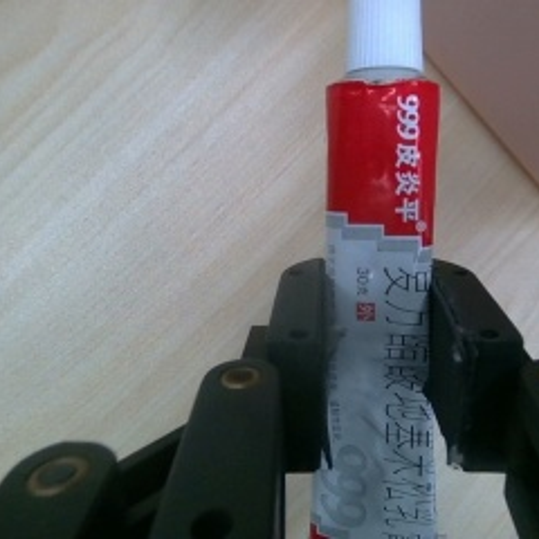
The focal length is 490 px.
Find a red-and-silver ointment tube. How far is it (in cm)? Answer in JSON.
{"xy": [371, 501], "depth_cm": 9.5}
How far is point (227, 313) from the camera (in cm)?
16.3
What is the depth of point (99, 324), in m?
0.153
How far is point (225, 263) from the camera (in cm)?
16.2
